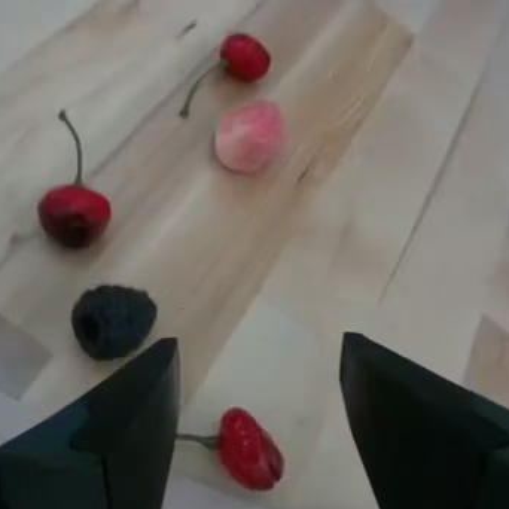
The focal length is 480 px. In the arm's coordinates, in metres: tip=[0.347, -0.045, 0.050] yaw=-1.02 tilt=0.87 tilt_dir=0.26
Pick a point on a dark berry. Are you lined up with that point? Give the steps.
Dark berry: at (113, 322)
Going straight down, the gripper lands at: (190, 404)
Error right in the image ≈ -0.028 m
Error up in the image ≈ 0.019 m
Image right, in the arm's axes = (cos(yaw), sin(yaw)) = (cos(-1.02), sin(-1.02)) = (0.523, -0.852)
Image up, in the arm's axes = (-sin(yaw), cos(yaw)) = (0.852, 0.523)
Move = error right × image right + error up × image up = -0.028 × (0.523, -0.852) + 0.019 × (0.852, 0.523) = (0.002, 0.034) m
New position = tip + move = (0.347, -0.045) + (0.002, 0.034) = (0.349, -0.011) m
Length of the move = √(0.002² + 0.034²) = 0.034 m
Lined up (within 0.02 m)? 0.034 ≥ 0.02, so no
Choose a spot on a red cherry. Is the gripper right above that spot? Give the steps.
Red cherry: at (250, 450)
Going straight down, the gripper lands at: (190, 404)
Error right in the image ≈ 0.017 m
Error up in the image ≈ -0.015 m
Image right, in the arm's axes = (cos(yaw), sin(yaw)) = (cos(-1.02), sin(-1.02)) = (0.523, -0.852)
Image up, in the arm's axes = (-sin(yaw), cos(yaw)) = (0.852, 0.523)
Move = error right × image right + error up × image up = 0.017 × (0.523, -0.852) + (-0.015) × (0.852, 0.523) = (-0.004, -0.022) m
New position = tip + move = (0.347, -0.045) + (-0.004, -0.022) = (0.343, -0.067) m
Length of the move = √((-0.004)² + (-0.022)²) = 0.022 m
Lined up (within 0.02 m)? 0.022 ≥ 0.02, so no
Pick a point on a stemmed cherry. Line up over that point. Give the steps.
Stemmed cherry: at (75, 216)
Going straight down, the gripper lands at: (190, 404)
Error right in the image ≈ -0.043 m
Error up in the image ≈ 0.054 m
Image right, in the arm's axes = (cos(yaw), sin(yaw)) = (cos(-1.02), sin(-1.02)) = (0.523, -0.852)
Image up, in the arm's axes = (-sin(yaw), cos(yaw)) = (0.852, 0.523)
Move = error right × image right + error up × image up = -0.043 × (0.523, -0.852) + 0.054 × (0.852, 0.523) = (0.024, 0.065) m
New position = tip + move = (0.347, -0.045) + (0.024, 0.065) = (0.371, 0.020) m
Length of the move = √(0.024² + 0.065²) = 0.069 m
Lined up to begin with (within 0.02 m)? 0.069 ≥ 0.02, so no
